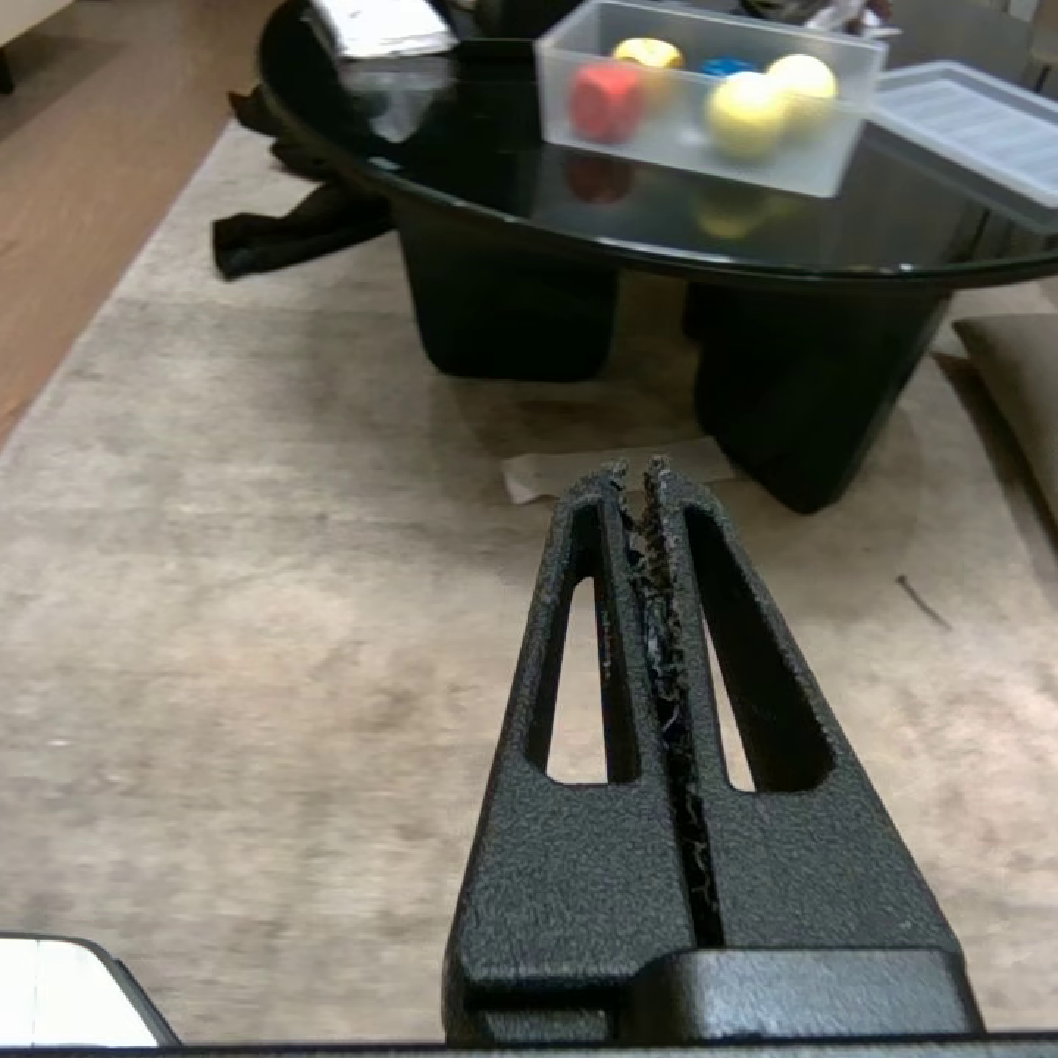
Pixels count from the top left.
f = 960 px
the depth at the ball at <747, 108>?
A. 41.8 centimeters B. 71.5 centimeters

B

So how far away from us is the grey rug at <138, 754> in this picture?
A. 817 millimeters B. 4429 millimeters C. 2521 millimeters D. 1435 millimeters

A

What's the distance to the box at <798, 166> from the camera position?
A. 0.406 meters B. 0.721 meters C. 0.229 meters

B

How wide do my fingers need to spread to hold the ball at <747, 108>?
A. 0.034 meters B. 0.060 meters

B

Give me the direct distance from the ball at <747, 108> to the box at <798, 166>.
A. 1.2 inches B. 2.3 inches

B

